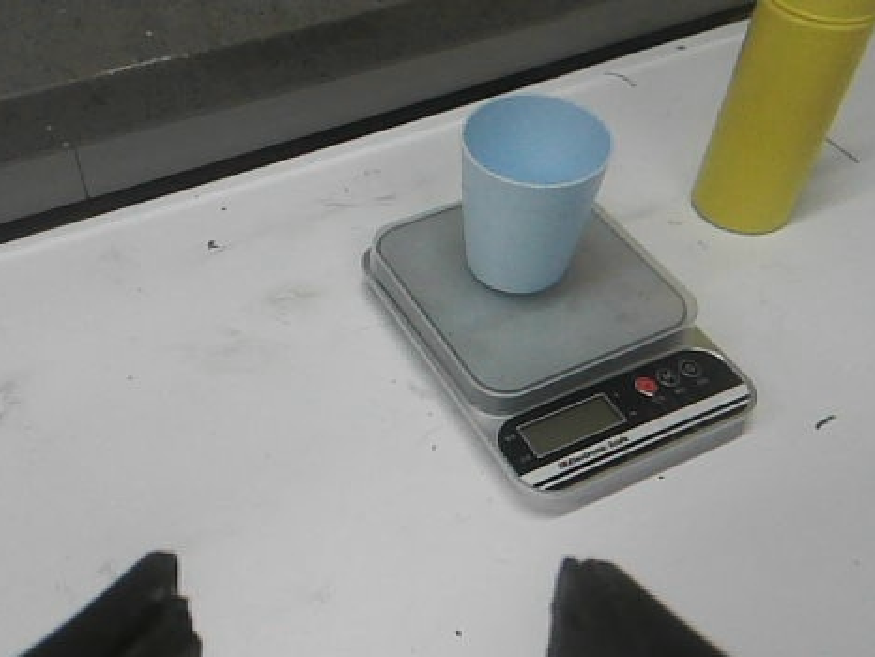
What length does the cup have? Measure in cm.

About 10.1 centimetres.

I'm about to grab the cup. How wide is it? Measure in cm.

About 6.6 centimetres.

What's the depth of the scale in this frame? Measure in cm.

About 48.2 centimetres.

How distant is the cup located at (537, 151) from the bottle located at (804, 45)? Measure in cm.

About 15.4 centimetres.

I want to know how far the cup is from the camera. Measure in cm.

About 49.3 centimetres.

